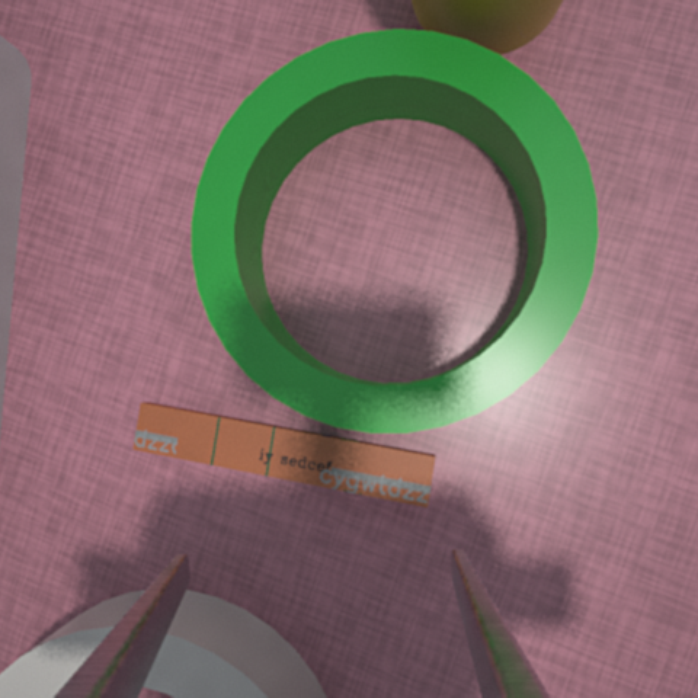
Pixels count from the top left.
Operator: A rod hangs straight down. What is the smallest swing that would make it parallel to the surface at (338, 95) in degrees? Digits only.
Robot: 1
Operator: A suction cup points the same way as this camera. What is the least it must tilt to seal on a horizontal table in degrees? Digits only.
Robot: 8
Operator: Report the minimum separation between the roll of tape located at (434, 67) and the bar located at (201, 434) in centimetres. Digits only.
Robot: 0.6
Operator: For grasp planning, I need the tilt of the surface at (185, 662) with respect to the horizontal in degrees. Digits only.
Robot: 0
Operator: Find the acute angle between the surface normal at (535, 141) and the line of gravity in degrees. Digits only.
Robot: 0
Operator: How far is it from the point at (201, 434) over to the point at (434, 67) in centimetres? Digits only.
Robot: 11.5
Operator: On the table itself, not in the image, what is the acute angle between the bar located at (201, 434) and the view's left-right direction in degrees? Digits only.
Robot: 9
